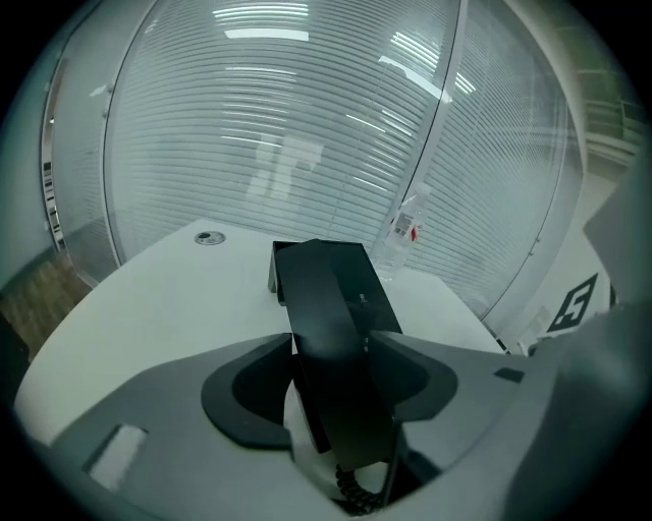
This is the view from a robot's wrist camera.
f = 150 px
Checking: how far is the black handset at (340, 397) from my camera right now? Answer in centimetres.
7.8 centimetres.
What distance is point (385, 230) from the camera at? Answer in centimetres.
44.0 centimetres.
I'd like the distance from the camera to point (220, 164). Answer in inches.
12.2 inches.
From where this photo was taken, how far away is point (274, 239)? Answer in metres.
0.370 metres.
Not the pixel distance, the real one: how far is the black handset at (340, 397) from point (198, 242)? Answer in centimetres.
34.2 centimetres.
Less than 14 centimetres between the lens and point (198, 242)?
No.
